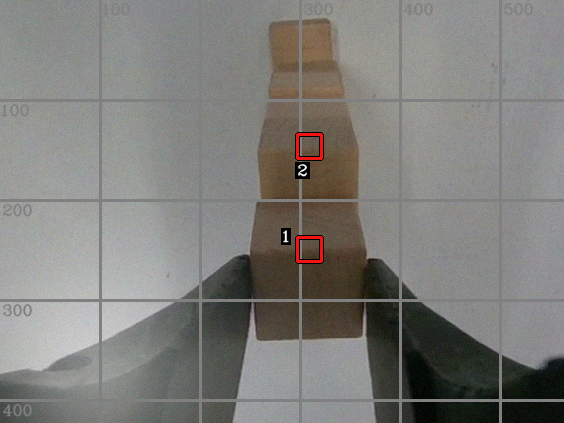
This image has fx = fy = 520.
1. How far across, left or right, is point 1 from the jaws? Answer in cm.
0.1 cm to the right
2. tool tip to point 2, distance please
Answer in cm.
roughly 3.5 cm
